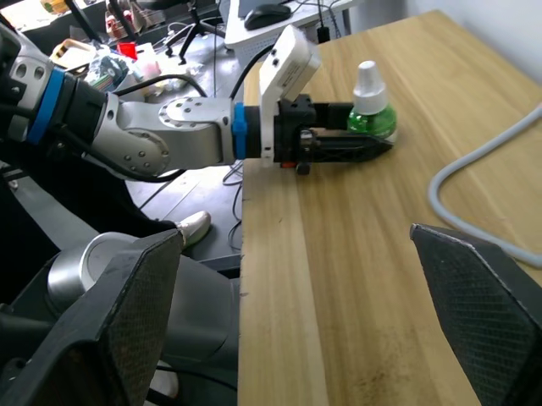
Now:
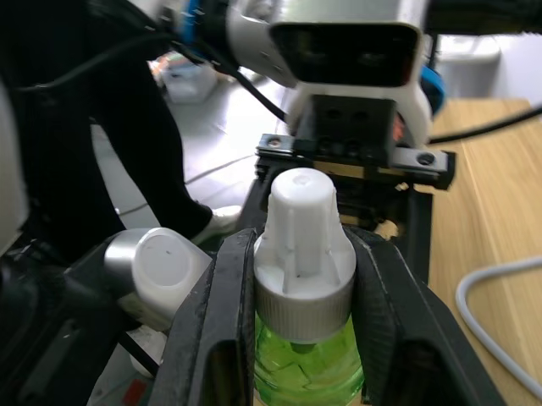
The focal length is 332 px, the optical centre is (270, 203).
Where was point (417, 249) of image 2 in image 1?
moved
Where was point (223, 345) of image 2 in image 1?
on the gripper
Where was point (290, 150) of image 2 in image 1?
moved
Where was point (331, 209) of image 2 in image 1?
moved
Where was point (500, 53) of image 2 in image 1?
out of view
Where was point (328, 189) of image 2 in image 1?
moved
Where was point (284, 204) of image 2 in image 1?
moved
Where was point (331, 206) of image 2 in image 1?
moved
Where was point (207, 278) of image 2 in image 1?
on the gripper
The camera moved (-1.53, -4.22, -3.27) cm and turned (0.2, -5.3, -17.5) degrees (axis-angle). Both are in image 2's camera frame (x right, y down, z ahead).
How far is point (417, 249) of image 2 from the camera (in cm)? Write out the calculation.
In image 1: it moved, so can't triangulate
Estimated depth ≈ 12.2 cm
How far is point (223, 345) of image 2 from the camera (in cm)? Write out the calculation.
In image 1: it moves with the camera, so can't triangulate
Estimated depth ≈ 5.9 cm
